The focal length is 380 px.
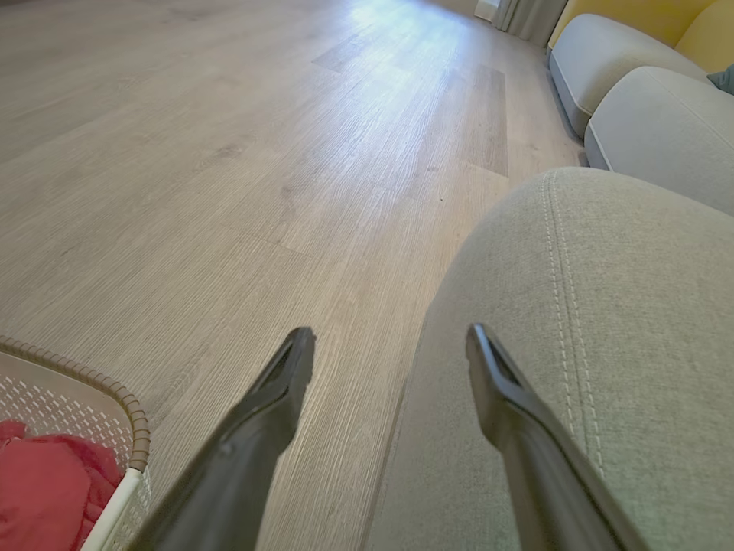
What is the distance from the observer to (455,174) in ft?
3.334

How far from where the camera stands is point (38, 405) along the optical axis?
317mm

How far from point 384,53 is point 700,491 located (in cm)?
182.5

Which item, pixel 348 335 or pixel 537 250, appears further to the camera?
pixel 348 335

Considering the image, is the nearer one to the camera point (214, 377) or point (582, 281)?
point (582, 281)

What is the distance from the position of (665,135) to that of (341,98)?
0.876 metres

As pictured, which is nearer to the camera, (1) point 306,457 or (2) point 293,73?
(1) point 306,457

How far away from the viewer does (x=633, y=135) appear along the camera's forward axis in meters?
0.980

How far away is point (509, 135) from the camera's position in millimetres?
1325

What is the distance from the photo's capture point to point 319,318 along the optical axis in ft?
1.909

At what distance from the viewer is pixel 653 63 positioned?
1248 mm

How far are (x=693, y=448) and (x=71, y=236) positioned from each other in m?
0.727

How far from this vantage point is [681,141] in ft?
2.579

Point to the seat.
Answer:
[661, 383]

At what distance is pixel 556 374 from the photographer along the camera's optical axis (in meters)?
0.166

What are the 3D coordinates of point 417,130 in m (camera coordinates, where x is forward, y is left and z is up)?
(1.155, -0.153, 0.442)

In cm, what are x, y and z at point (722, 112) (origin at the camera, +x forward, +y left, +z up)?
(79.1, -79.9, 36.6)

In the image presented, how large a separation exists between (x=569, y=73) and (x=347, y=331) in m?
1.761
